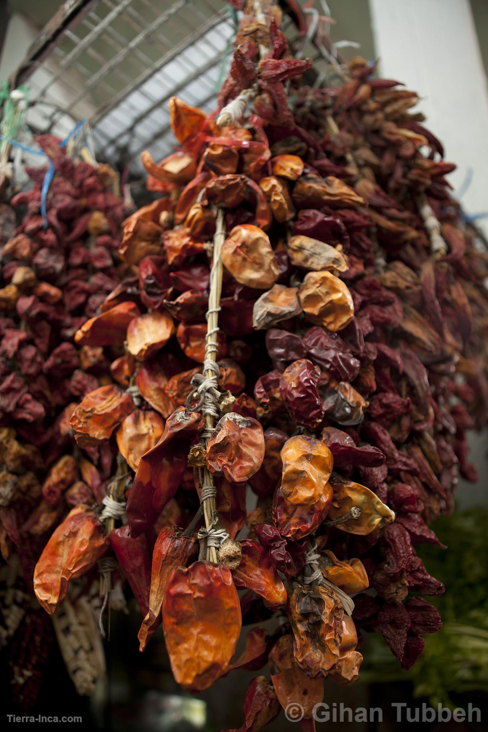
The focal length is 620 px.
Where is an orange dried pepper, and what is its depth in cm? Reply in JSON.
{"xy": [200, 623], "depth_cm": 34.0}
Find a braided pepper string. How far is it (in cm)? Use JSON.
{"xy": [212, 381], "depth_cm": 40.1}
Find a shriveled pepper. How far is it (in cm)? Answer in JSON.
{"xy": [162, 470], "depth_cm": 38.7}
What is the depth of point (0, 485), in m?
0.513
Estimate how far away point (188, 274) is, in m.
0.470
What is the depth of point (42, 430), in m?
0.554
